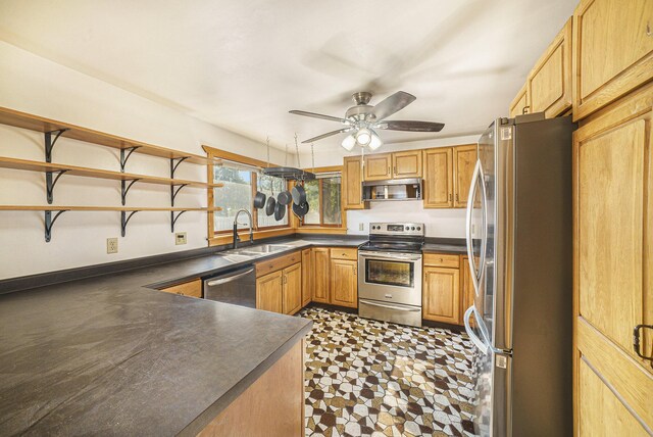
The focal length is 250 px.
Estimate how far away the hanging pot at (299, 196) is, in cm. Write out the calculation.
Edges: (298, 184), (298, 205)
Physical size ≈ 27.6 cm
Size in the image = 205 − 184 = 21 px
Distance = focal length × physical size ÷ size in the image = 250 × 27.6 ÷ 21 = 328.6 cm
